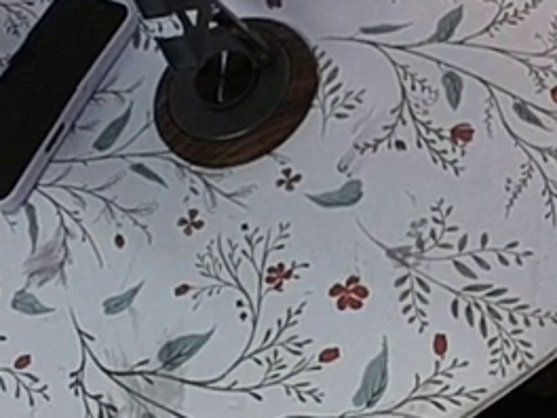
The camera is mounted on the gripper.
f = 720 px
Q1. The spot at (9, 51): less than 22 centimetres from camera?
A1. No.

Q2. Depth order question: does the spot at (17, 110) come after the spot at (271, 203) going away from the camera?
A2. Yes.

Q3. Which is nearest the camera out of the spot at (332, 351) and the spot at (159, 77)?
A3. The spot at (332, 351).

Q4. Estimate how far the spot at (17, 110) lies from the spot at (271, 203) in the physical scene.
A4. 18.3 centimetres.

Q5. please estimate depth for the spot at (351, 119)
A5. 35.9 centimetres.

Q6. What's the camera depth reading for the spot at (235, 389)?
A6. 32.2 centimetres.

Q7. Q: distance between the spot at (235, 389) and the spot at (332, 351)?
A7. 4.8 centimetres.

